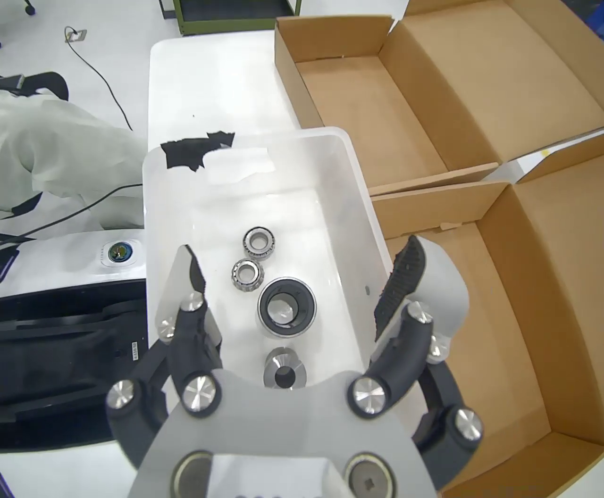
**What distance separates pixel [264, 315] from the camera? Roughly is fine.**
19 cm

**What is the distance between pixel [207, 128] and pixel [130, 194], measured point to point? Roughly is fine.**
29 cm

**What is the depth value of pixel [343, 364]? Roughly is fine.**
24 cm

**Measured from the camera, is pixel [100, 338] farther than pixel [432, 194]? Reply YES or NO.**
YES

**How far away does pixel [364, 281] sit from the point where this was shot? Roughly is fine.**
22 cm

